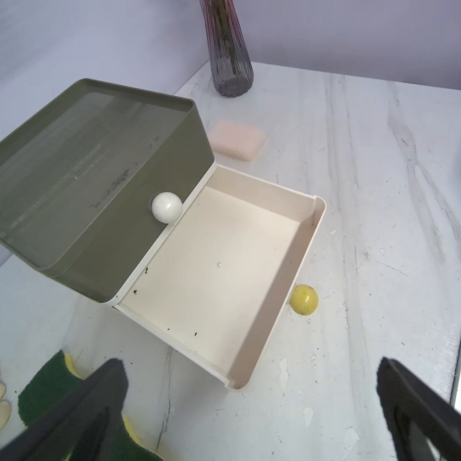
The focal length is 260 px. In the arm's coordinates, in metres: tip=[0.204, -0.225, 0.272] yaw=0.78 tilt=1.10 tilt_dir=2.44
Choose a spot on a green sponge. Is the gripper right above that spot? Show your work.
Green sponge: pixel (57, 380)
Where the gripper would land: (293, 410)
Gap right in the picture: about -0.304 m
Gap up in the picture: about 0.032 m
Picture right, in the arm's axes = (cos(yaw), sin(yaw)) = (cos(0.78), sin(0.78)) = (0.711, 0.703)
Picture up, in the arm's axes = (-sin(yaw), cos(yaw)) = (-0.703, 0.711)
Move = gap right * picture right + gap up * picture up = -0.304 * (0.711, 0.703) + 0.032 * (-0.703, 0.711) = (-0.239, -0.191) m
New position = tip + move = (0.204, -0.225) + (-0.239, -0.191) = (-0.035, -0.416) m
Distance to move = sqrt((-0.239)^2 + (-0.191)^2) = 0.306 m
Lined up (within 0.02 m)? 0.306 >= 0.02, so no
